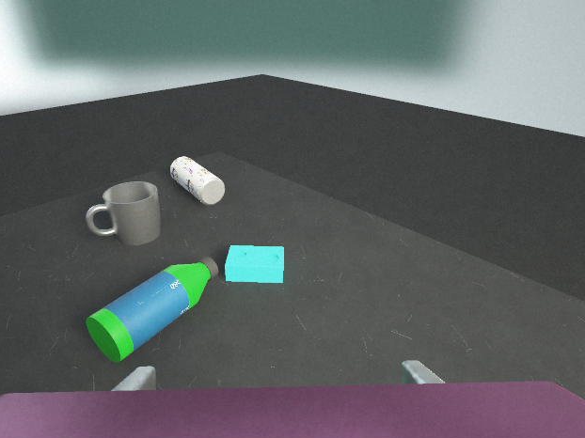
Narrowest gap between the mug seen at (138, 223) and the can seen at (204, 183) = 82 mm
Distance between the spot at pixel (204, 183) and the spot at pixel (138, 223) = 147 mm
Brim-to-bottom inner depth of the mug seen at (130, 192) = 68 mm
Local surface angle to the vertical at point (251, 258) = 89°
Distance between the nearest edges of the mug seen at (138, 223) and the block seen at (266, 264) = 133 mm
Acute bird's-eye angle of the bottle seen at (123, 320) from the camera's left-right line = 56°
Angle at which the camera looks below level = 30°
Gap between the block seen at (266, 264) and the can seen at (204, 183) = 169 mm
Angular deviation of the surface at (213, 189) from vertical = 0°
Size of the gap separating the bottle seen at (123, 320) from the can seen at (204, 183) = 202 mm
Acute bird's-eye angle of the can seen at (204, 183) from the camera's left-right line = 52°
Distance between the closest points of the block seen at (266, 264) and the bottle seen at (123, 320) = 14 mm
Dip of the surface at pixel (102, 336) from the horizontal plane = 90°
